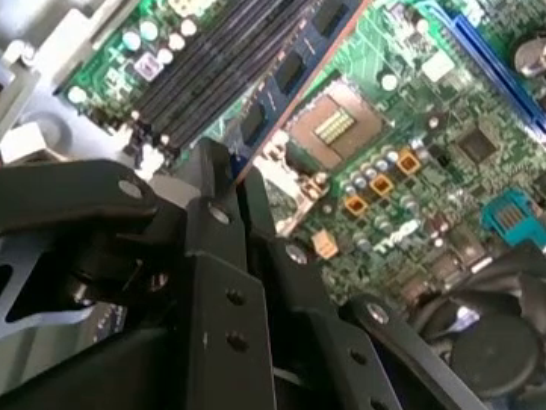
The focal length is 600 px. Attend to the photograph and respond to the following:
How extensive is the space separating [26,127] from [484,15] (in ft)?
0.76

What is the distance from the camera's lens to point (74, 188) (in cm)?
9.9

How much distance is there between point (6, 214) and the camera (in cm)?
8.4

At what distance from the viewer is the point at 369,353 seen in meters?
0.10

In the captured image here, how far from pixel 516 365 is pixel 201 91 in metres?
0.19

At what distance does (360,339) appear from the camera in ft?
0.32

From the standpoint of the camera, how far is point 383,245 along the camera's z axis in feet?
1.22

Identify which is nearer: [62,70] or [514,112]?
[62,70]

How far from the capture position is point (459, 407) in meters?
0.10

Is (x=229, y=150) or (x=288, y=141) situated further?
(x=288, y=141)

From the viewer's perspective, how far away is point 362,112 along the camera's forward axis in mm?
321

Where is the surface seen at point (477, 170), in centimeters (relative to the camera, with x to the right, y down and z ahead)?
(11.4, -2.0, 35.2)

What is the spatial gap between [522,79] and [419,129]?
5.6 centimetres

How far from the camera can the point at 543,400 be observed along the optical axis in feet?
0.86

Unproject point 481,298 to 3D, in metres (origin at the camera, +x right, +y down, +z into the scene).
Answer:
(0.104, 0.047, 0.317)

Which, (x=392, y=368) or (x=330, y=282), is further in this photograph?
(x=330, y=282)

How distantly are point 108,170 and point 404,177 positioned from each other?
26.0 centimetres

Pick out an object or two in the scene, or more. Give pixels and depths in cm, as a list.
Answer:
- ram (306, 64): 14.1 cm
